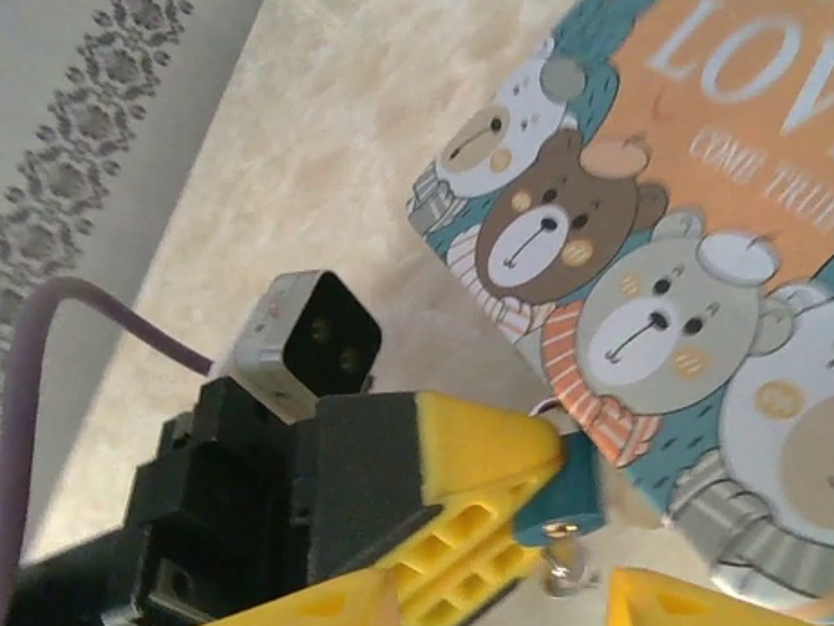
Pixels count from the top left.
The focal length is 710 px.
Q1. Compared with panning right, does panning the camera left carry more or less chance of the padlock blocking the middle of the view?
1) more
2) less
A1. 2) less

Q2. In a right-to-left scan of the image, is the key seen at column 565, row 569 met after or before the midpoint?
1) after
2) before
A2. 2) before

